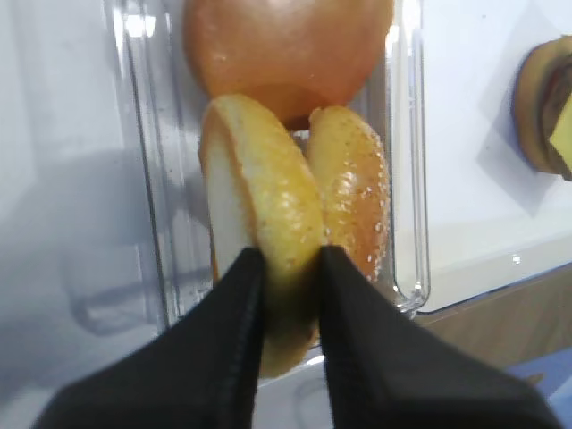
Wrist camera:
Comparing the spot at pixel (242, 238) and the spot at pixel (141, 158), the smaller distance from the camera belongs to the spot at pixel (242, 238).
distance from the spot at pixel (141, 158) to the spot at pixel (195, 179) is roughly 26 millimeters
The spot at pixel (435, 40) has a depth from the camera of 270 millimeters.
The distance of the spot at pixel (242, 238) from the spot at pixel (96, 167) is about 105 millimeters.
